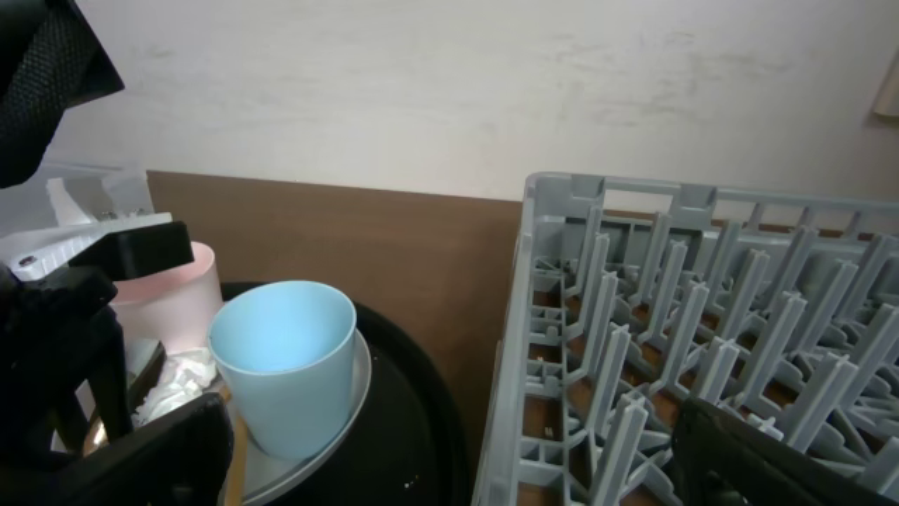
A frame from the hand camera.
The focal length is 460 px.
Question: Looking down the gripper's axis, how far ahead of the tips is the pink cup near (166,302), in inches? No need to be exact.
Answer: Something like 6 inches.

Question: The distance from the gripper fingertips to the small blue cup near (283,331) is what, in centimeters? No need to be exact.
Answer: Around 21 centimeters to the small blue cup near (283,331).

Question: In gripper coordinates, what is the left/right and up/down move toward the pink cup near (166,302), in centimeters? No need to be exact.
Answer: The in-plane displacement from the gripper axis to the pink cup near (166,302) amounts to 16 centimeters to the left and 7 centimeters down.

